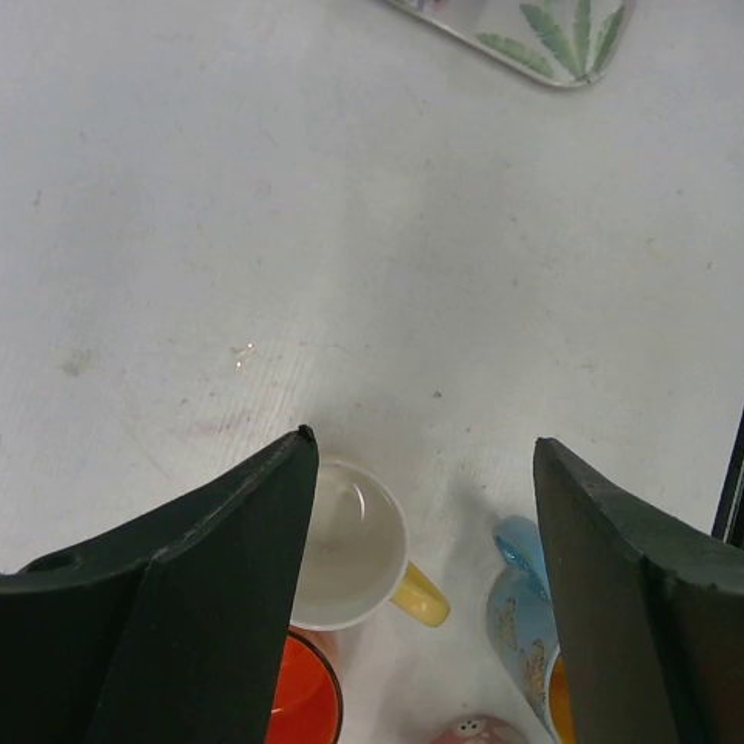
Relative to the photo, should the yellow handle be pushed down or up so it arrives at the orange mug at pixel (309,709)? down
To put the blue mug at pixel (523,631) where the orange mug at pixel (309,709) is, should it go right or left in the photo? left
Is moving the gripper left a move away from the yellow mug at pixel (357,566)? no
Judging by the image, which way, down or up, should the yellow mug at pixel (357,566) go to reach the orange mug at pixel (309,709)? down
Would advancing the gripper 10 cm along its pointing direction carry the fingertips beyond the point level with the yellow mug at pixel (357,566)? yes
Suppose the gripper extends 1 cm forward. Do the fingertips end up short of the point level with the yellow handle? yes
